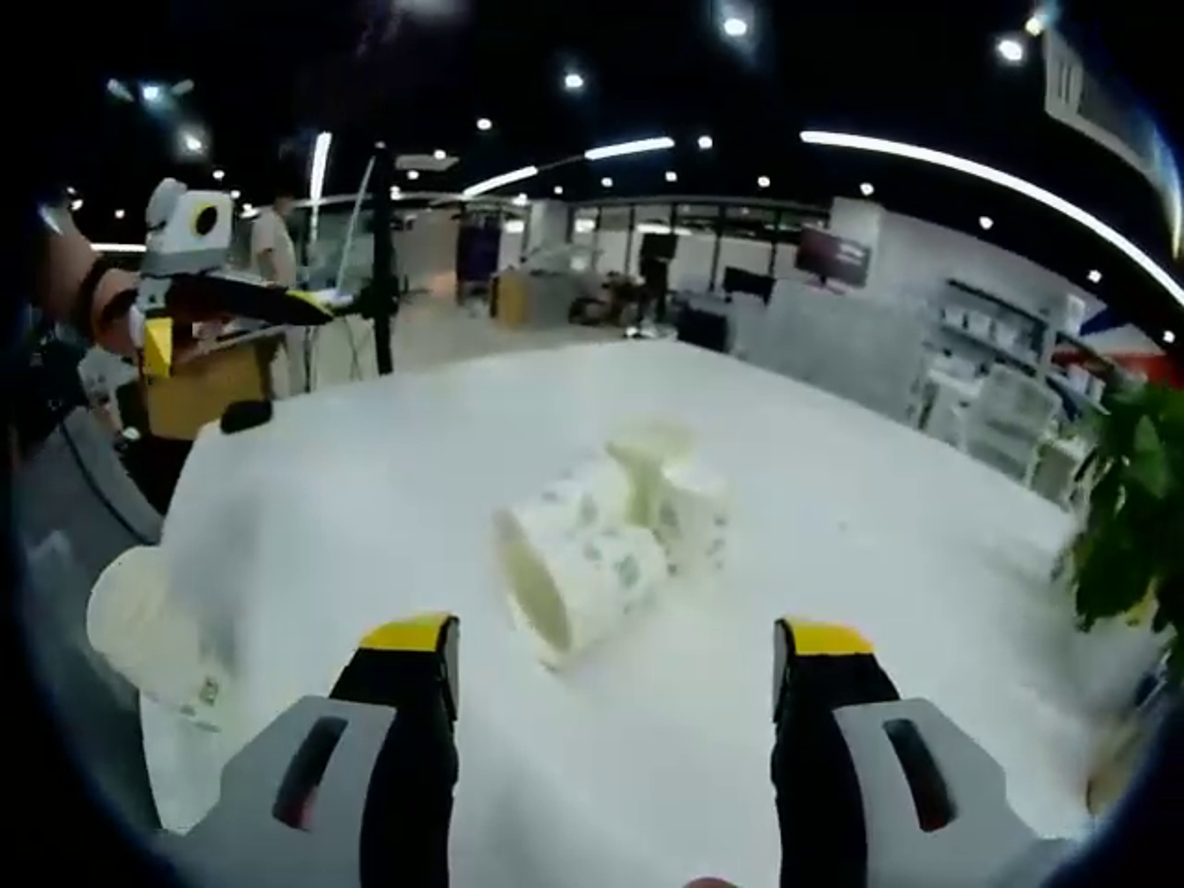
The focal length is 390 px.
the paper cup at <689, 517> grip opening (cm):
5.0
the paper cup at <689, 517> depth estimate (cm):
23.2
